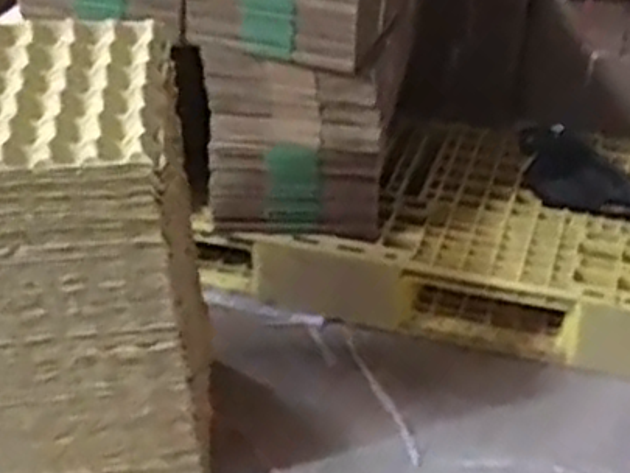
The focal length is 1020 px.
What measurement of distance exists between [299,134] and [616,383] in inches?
25.65

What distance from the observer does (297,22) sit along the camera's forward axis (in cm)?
152.0

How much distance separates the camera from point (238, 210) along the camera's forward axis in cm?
172.5

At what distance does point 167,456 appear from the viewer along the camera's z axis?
1.439 metres

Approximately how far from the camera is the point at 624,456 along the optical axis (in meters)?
1.531

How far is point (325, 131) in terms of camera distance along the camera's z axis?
64.07 inches

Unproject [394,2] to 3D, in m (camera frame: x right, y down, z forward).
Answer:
(0.126, -0.373, 1.610)

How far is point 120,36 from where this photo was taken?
1.337 meters

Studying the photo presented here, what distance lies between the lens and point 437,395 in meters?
1.627

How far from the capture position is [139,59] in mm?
1301

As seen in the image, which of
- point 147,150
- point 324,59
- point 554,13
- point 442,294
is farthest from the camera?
point 554,13

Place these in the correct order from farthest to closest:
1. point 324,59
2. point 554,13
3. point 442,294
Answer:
point 554,13 > point 442,294 > point 324,59

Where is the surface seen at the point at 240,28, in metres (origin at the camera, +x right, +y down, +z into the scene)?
(-0.113, -0.316, 1.561)

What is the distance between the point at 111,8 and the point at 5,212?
536 mm

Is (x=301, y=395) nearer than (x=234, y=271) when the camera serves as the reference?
Yes

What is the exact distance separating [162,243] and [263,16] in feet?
1.549

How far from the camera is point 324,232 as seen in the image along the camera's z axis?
67.67 inches

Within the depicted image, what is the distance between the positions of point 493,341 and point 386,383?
21.2 cm

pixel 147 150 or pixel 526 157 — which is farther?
pixel 526 157

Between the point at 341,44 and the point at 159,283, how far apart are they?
47.8 centimetres

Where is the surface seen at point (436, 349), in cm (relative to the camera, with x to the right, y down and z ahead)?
(20.2, 18.7, 169.9)

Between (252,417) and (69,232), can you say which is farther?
(252,417)

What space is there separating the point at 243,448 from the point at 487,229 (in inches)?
21.69
